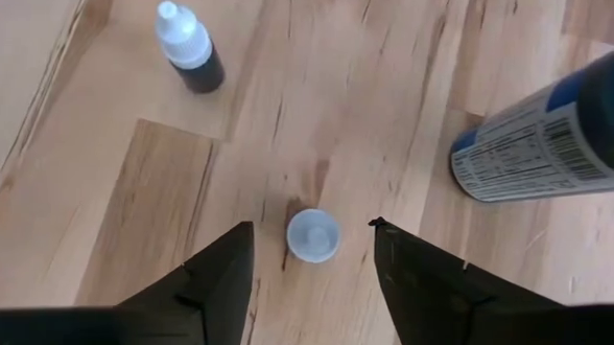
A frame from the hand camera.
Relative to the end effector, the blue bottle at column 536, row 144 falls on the right.
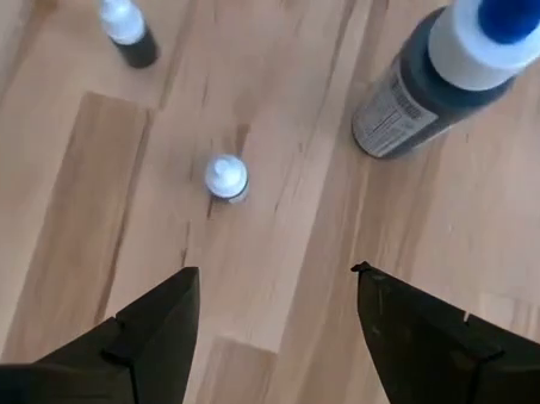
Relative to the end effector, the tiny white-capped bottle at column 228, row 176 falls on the left.
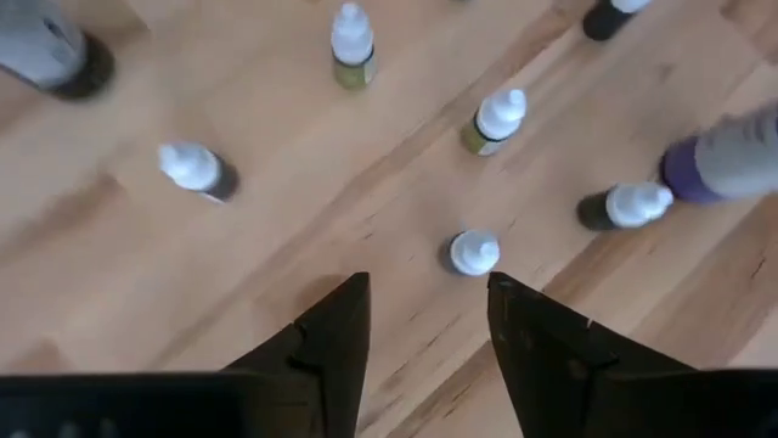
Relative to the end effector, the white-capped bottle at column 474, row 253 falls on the right.
